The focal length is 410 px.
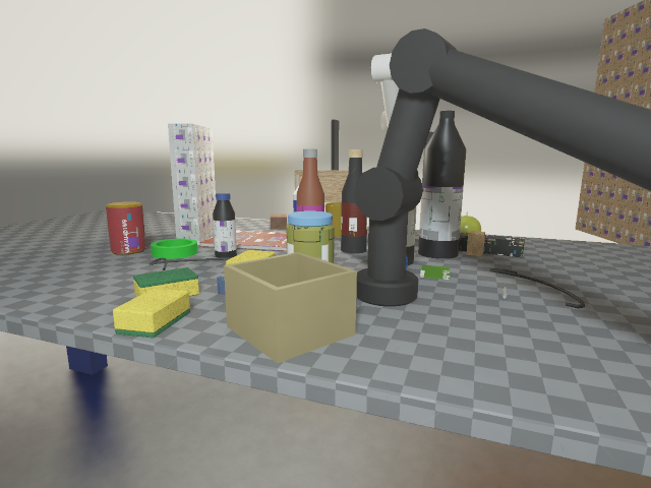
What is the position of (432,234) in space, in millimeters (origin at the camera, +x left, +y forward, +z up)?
(-232, 891, 21)

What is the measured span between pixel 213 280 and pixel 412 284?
35.3 centimetres

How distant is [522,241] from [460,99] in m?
0.519

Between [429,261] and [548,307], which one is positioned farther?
[429,261]

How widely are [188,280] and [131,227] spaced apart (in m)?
0.346

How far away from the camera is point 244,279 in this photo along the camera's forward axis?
0.485 m

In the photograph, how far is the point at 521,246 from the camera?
35.68 inches

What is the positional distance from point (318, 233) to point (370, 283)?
10.9 centimetres

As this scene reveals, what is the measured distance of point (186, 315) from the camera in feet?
1.901

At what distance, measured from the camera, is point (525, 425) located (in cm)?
35.9

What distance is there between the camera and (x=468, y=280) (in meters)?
0.748

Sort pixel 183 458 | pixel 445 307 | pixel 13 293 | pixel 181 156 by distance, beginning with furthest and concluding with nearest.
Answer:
pixel 183 458 → pixel 181 156 → pixel 13 293 → pixel 445 307

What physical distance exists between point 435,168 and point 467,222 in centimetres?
22.5

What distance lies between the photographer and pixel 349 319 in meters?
0.510

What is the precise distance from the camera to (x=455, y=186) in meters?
0.865

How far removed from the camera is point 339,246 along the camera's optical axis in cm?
100.7

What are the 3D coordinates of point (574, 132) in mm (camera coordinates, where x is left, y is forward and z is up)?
(-230, 381, 103)

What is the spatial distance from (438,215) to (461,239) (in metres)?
0.125

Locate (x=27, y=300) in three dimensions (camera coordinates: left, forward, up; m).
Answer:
(0.458, 0.635, -0.087)

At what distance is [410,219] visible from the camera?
82.1 centimetres

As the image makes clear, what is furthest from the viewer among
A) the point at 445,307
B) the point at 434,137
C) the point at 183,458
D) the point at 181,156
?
the point at 183,458

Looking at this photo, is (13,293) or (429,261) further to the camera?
(429,261)
